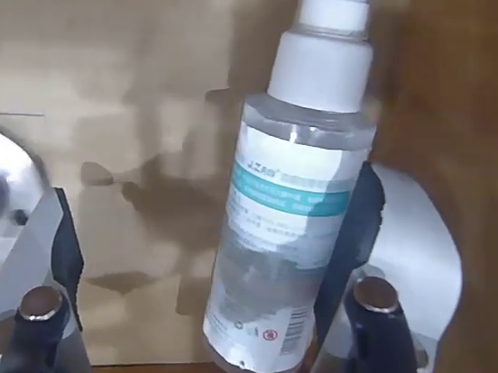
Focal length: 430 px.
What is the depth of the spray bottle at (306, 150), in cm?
11.3
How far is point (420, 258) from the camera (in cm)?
9.5
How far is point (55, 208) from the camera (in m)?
0.12
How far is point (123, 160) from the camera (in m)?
0.15
